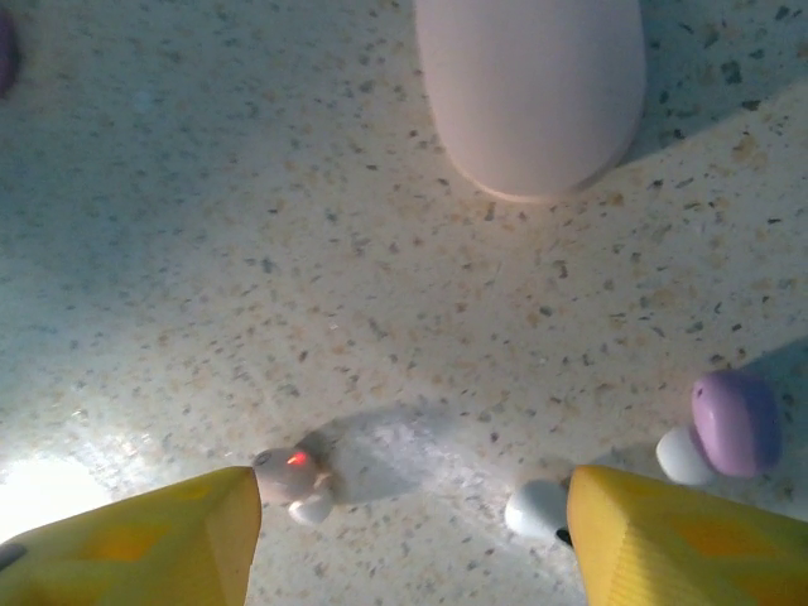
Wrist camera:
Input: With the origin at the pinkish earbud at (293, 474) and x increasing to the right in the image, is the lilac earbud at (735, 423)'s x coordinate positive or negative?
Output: positive
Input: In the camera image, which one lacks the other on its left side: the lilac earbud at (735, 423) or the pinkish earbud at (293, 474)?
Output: the pinkish earbud
